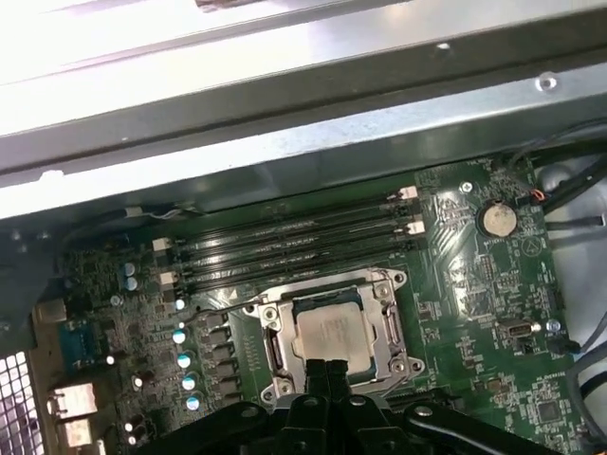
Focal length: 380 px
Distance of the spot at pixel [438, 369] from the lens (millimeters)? 232 mm
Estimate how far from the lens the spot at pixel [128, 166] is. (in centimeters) 8.6 cm
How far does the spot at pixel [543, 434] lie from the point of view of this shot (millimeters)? 230 mm
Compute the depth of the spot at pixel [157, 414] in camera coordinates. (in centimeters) 23.4 cm
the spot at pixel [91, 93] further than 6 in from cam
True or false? true
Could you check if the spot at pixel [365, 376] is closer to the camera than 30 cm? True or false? true
